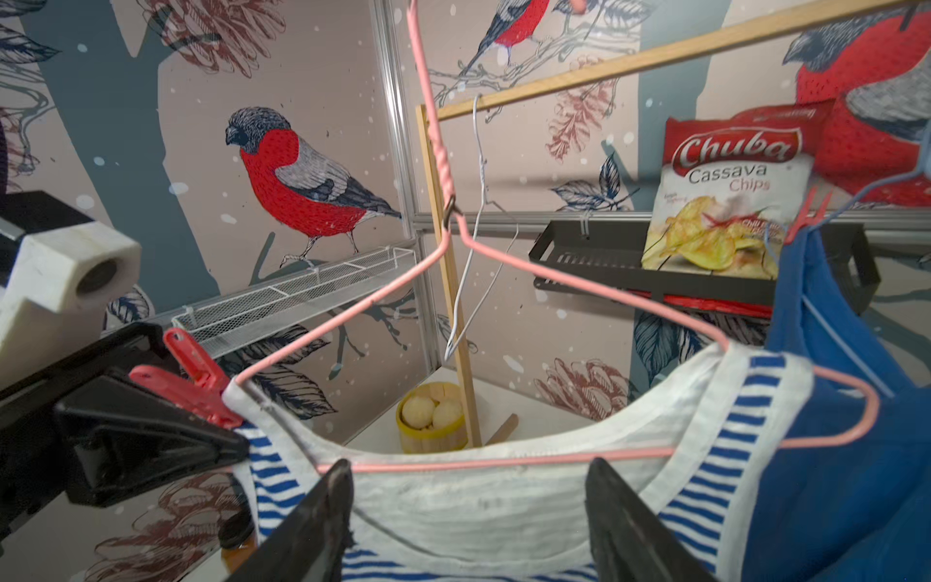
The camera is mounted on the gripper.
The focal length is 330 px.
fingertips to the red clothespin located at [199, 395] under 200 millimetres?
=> Yes.
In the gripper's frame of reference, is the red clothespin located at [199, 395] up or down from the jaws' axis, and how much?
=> Down 36 millimetres.
